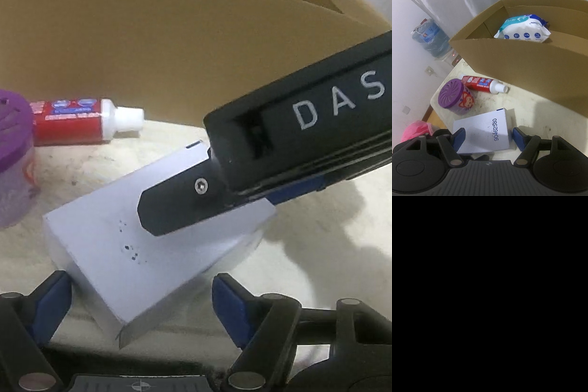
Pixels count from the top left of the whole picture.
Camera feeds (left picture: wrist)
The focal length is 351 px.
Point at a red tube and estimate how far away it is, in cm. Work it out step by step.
Position in the image: (75, 116)
Edges: (86, 98), (88, 144)
Span in pixels = √((88 − 86)² + (144 − 98)²) = 46 px
Actual span ≈ 2.9 cm
Depth = focal length × actual span ÷ span in pixels = 351 × 2.9 ÷ 46 = 22.1 cm
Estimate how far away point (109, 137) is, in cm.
21.6
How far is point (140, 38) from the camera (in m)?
0.190
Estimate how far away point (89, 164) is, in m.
0.209
